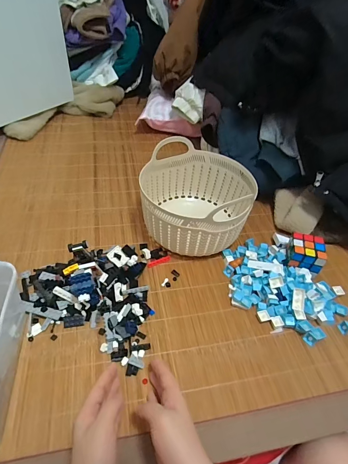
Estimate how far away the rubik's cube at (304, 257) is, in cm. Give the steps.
Edge pixels: (313, 235), (313, 276)
True span ≈ 8.0 cm
Span in pixels = 276 - 235 = 41 px
Focal length ≈ 300 px
Distance from the camera = focal length * true span / span in pixels = 300 * 8.0 / 41 = 58.5 cm
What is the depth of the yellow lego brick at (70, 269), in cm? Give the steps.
Edge pixels: (63, 274), (78, 264)
True span ≈ 2.9 cm
Span in pixels = sqrt((78 - 63)^2 + (274 - 264)^2) = 18 px
Distance from the camera = focal length * true span / span in pixels = 300 * 2.9 / 18 = 48.3 cm
